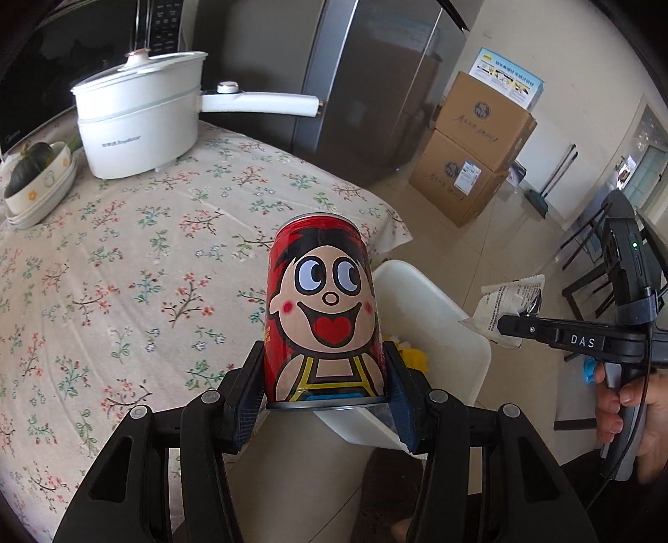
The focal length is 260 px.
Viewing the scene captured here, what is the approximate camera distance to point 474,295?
0.79 meters

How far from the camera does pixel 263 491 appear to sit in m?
0.33

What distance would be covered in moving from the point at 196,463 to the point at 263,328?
0.17 m

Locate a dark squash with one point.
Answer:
(33, 176)

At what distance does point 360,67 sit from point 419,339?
571 millimetres

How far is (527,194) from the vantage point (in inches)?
70.83

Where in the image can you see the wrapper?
[509,301]

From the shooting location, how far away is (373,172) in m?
0.89

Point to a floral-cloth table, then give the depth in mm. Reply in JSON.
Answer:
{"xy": [125, 272], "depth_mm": 211}

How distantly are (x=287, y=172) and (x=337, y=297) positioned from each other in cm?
33.3

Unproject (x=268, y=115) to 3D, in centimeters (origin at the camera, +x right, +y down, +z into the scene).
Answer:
(-14.0, -39.7, 51.0)

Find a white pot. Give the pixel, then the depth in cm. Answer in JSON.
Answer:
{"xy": [138, 125], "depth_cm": 22.8}

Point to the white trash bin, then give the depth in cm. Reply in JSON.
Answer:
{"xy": [434, 329], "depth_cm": 39.5}

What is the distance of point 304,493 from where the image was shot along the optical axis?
0.35 m

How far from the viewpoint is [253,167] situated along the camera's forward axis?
14.31 inches

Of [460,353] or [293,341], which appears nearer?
[293,341]

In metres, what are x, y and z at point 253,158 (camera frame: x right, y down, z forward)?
(-0.122, -0.204, 0.379)

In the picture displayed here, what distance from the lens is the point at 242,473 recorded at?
13.45 inches

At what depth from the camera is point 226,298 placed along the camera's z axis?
0.741 feet

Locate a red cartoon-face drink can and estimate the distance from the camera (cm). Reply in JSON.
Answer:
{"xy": [321, 313], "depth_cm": 9.5}

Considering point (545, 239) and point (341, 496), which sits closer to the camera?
point (341, 496)

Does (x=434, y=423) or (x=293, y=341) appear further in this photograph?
(x=293, y=341)

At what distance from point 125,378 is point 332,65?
57.0cm
